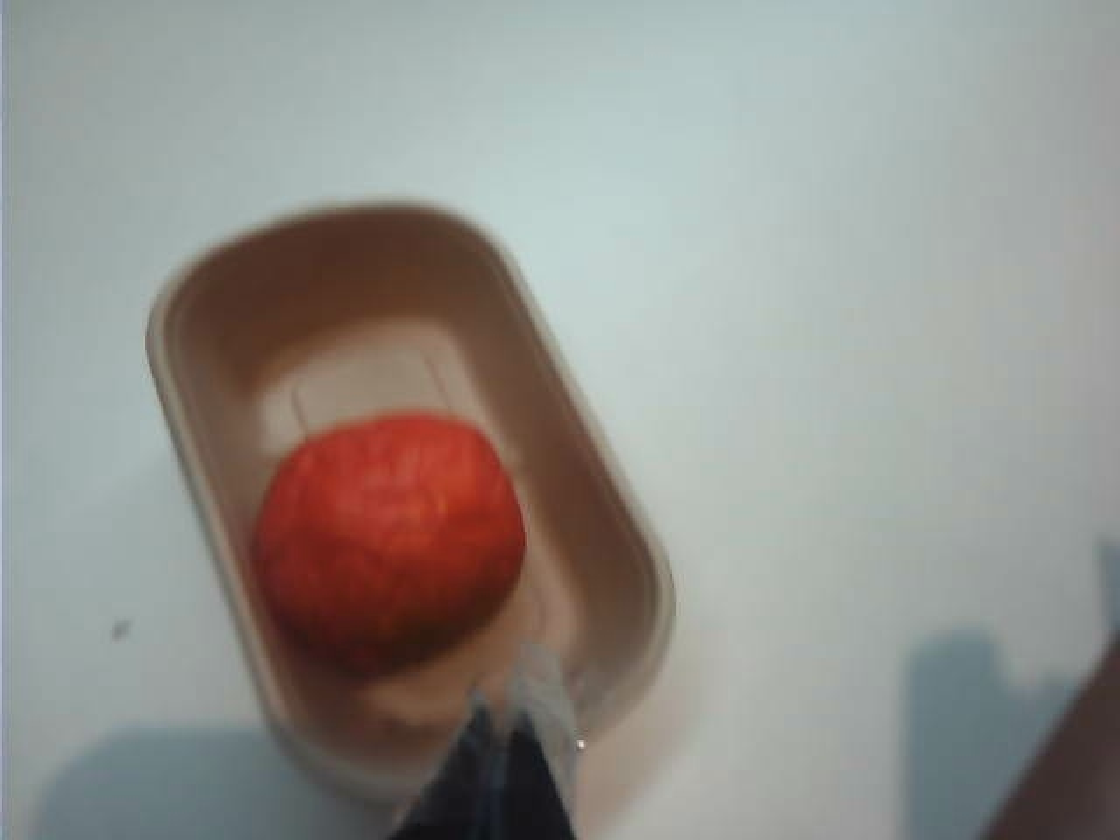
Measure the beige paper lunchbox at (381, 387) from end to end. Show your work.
Actual span ≈ 16.0 cm
Endpoints: (323, 212), (482, 688)
Apparent span = √((482 − 323)² + (688 − 212)²) = 502 px
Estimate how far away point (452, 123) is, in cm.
33.7
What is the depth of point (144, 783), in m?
0.226
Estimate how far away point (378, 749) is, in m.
0.214
